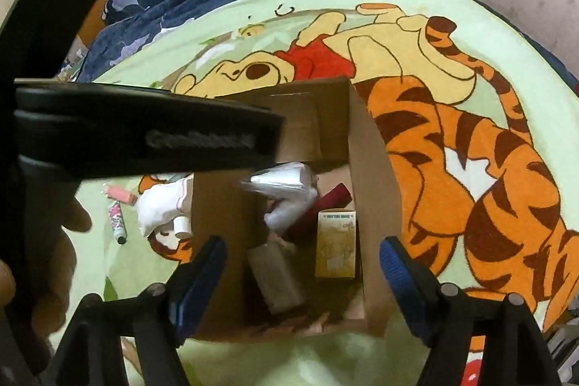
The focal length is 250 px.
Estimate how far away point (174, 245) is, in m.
0.356
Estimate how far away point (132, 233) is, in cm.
37.8
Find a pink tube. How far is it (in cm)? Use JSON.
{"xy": [121, 194], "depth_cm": 40.4}
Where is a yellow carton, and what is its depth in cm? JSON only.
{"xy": [336, 243], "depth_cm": 27.6}
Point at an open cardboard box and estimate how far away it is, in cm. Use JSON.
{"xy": [373, 173], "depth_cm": 22.6}
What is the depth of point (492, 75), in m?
0.406
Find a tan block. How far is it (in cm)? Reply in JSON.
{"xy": [276, 280], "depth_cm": 25.5}
